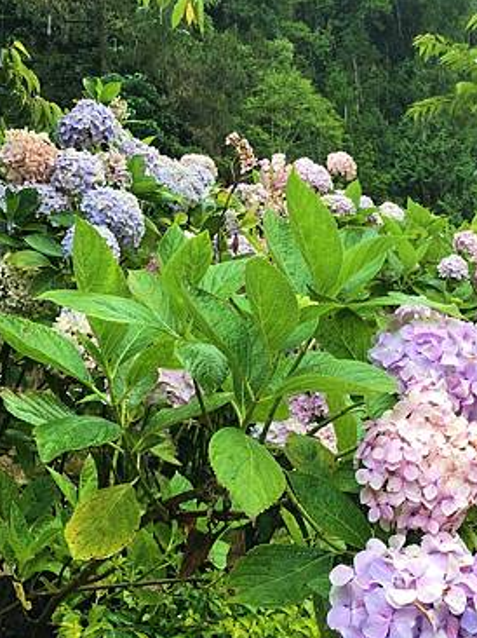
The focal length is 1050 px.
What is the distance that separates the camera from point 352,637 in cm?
90

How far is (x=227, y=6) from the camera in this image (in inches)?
931

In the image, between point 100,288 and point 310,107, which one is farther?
point 310,107

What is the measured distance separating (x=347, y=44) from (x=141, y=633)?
2742 cm

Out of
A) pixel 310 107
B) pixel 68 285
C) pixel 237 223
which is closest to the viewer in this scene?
pixel 68 285

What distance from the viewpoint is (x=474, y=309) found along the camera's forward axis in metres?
2.32

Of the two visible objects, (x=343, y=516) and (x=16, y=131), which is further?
(x=16, y=131)

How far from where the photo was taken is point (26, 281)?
156cm

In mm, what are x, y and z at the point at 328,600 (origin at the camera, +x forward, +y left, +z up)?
(1060, -92, -289)

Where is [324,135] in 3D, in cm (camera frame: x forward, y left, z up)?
(2059, -167, 355)

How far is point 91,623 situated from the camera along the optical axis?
1.55 meters

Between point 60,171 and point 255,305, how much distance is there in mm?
631

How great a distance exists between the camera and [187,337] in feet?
3.71

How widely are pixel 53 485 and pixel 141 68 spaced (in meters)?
13.8

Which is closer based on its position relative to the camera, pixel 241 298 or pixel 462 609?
pixel 462 609

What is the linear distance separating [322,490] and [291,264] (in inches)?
10.9

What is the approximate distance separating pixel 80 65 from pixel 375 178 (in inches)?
323

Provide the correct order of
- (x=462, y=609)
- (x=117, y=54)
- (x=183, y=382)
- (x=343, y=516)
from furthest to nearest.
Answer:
(x=117, y=54)
(x=183, y=382)
(x=343, y=516)
(x=462, y=609)

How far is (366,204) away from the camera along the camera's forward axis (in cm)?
280

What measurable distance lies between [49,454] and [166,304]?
22 centimetres

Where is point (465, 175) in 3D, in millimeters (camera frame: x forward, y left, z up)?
(21048, -4522, 2847)

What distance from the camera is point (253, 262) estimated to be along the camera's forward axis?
41.3 inches

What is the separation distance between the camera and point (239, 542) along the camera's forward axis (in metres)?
1.50
